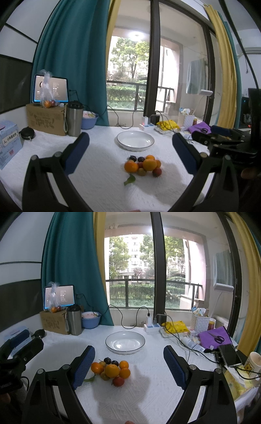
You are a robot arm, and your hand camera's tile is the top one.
Along the viewing direction, how far away is the green leaf at (x=129, y=179) (centimeters)? Just the number. -> 23
At what distance from the camera does point (x=49, y=92) appear (centimeters)? Just the number. -> 39
Do you think point (x=159, y=44) or point (x=84, y=139) is closer to the camera? -> point (x=84, y=139)
Point (x=168, y=48) is it farther from camera than point (x=69, y=133)? Answer yes or no. -> yes
What's the camera's distance to point (x=53, y=130) (centimeters)? Just the number. -> 37
Tell me if point (x=128, y=37) is nearer to the camera than 93 centimetres. Answer yes or no. -> yes
